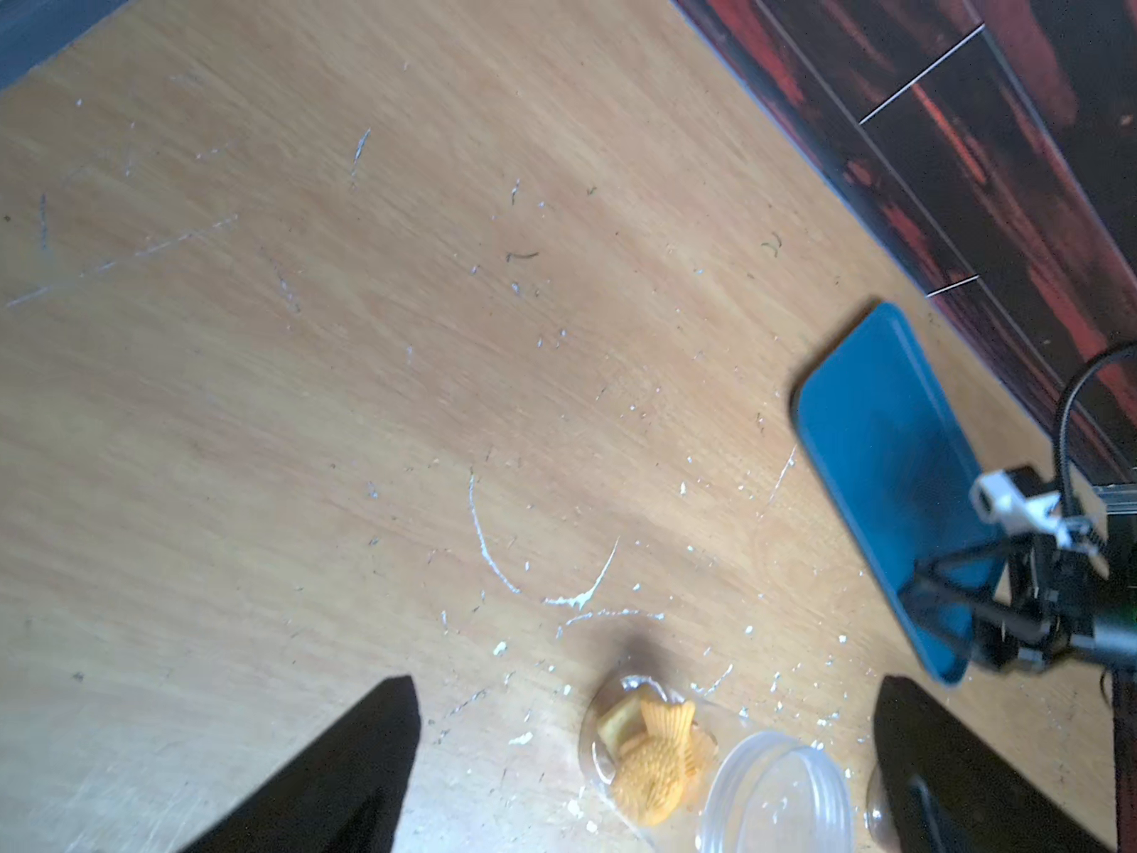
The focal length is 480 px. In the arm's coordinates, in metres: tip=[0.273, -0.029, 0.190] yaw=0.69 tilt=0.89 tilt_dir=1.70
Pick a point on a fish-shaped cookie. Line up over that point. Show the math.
Fish-shaped cookie: pixel (651, 761)
Going straight down, the gripper lands at: (442, 617)
Error right in the picture: about 0.095 m
Error up in the picture: about -0.065 m
Picture right, in the arm's axes = (cos(yaw), sin(yaw)) = (cos(0.69), sin(0.69)) = (0.771, 0.637)
Picture up, in the arm's axes = (-sin(yaw), cos(yaw)) = (-0.637, 0.771)
Move = error right * picture right + error up * picture up = 0.095 * (0.771, 0.637) + (-0.065) * (-0.637, 0.771) = (0.115, 0.010) m
Target = tip + move = (0.273, -0.029) + (0.115, 0.010) = (0.388, -0.019) m
Length of the move = sqrt(0.115^2 + 0.010^2) = 0.115 m
Lined up before moving (within 0.02 m)? 0.115 >= 0.02, so no
